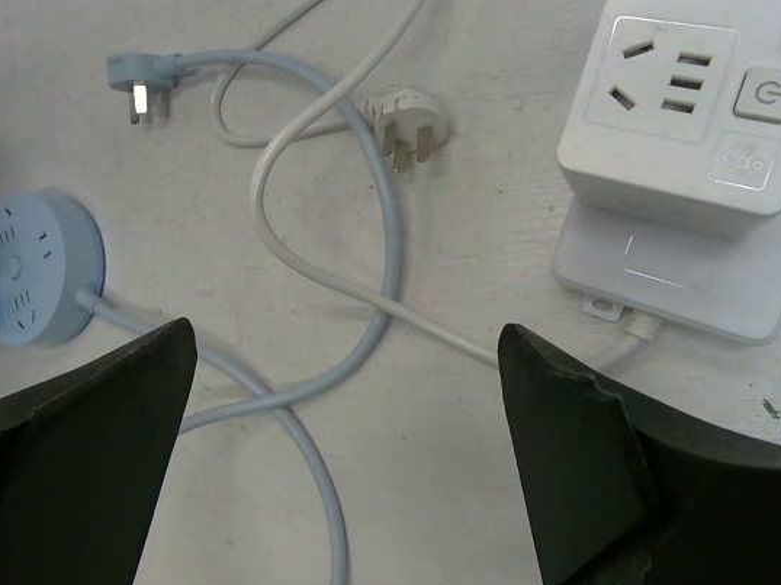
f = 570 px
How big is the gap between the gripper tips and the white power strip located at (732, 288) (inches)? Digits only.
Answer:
5.4
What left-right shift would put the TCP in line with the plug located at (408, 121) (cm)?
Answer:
2.3 to the right
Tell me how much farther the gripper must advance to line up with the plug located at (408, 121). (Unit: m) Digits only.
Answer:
0.133
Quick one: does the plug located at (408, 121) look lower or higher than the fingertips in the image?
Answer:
higher
